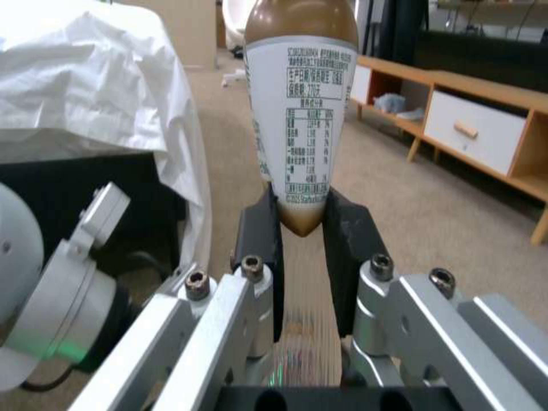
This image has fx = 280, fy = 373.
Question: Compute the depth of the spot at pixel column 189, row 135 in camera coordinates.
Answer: The depth is 0.669 meters.

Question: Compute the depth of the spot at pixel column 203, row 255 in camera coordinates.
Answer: The depth is 0.779 meters.

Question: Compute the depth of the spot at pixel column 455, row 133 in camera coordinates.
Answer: The depth is 1.405 meters.

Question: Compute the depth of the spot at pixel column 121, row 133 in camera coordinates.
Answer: The depth is 0.593 meters.

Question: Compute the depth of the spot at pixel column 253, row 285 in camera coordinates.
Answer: The depth is 0.081 meters.

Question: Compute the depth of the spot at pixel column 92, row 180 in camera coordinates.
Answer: The depth is 0.633 meters.

